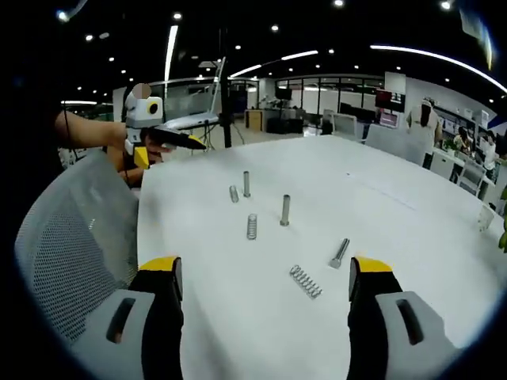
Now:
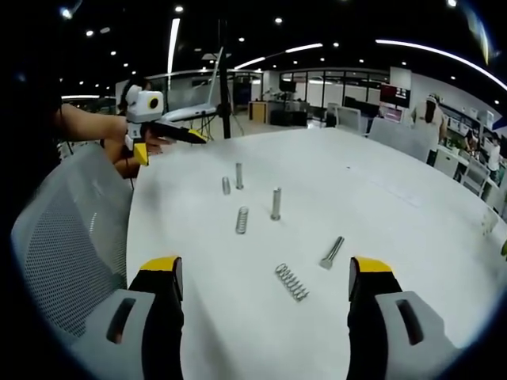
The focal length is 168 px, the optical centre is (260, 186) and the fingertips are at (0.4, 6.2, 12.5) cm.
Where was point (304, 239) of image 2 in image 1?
[312, 242]
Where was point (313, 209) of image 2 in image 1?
[318, 214]
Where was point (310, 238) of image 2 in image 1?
[318, 241]
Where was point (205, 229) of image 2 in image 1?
[216, 235]
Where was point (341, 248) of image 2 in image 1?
[347, 249]
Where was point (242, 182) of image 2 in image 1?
[249, 190]
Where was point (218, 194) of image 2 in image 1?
[225, 202]
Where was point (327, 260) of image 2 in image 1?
[336, 260]
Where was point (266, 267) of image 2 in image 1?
[277, 269]
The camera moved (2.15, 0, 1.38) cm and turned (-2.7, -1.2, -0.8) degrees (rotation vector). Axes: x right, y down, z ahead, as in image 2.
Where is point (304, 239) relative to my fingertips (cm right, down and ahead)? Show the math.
Match in image 1: (312, 242)
Lens distortion: too large to triangulate
Depth by eye ≈ 23.9 cm
Right of the camera ≈ 6.7 cm
Down from the camera ≈ 8.0 cm
Offset = (right, down, depth) - fingertips = (6.7, 8.0, 23.9) - (0.4, 6.2, 12.5) = (6.3, 1.8, 11.4) cm
Between the fingers? no
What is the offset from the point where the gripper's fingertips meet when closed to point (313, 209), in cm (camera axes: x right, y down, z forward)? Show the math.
Match in image 1: (318, 214)
Lens distortion: small
With the camera's turn undone = (318, 214) rotated by (2.7, 1.2, 0.8) degrees = (321, 207)
Disparity in x = 321 - 313 = 8 px, too small to triangulate
Depth by eye ≈ 30.2 cm
Right of the camera ≈ 9.9 cm
Down from the camera ≈ 4.3 cm
Offset = (right, down, depth) - fingertips = (9.9, 4.3, 30.2) - (0.4, 6.2, 12.5) = (9.5, -1.9, 17.7) cm
Between the fingers? no
